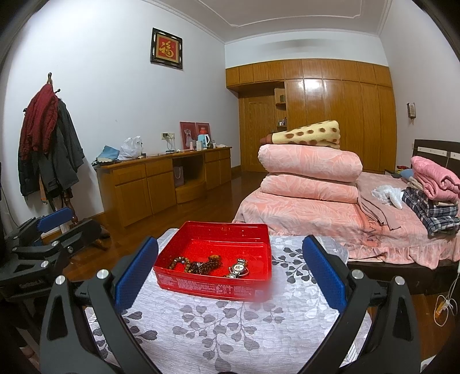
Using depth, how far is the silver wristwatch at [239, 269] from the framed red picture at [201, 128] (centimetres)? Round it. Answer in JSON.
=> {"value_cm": 293}
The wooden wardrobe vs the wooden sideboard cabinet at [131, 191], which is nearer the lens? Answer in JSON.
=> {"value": "wooden sideboard cabinet"}
